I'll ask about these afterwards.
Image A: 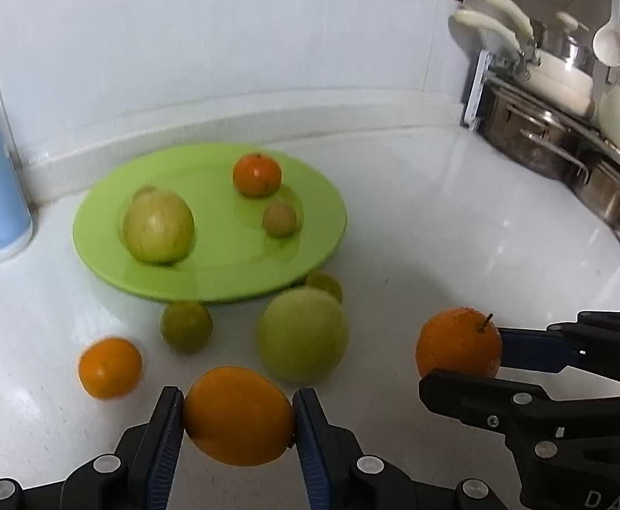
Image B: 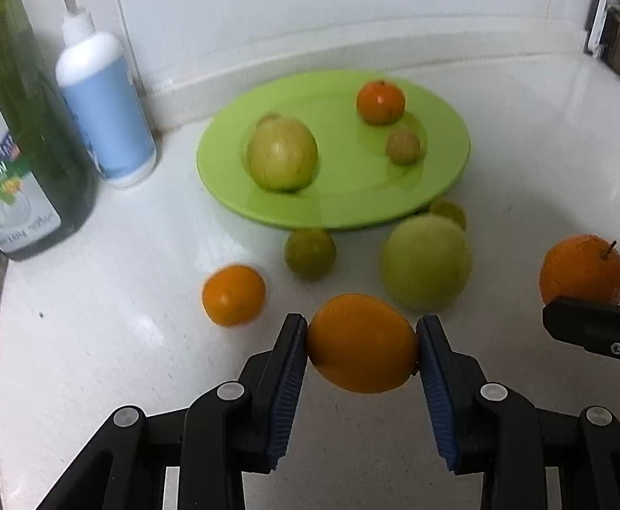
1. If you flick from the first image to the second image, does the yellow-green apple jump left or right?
right
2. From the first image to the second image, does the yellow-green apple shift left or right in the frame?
right
